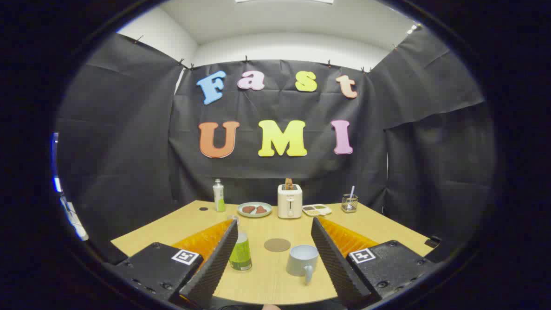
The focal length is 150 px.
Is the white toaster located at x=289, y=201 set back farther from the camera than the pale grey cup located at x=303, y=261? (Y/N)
Y.
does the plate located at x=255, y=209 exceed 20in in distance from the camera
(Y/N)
Y.
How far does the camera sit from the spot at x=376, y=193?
Approximately 98.5cm.
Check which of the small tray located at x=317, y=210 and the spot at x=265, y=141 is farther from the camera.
The spot at x=265, y=141.
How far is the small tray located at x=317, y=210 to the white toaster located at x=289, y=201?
Approximately 19.8cm.
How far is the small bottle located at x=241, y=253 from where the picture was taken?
Approximately 26.9cm.
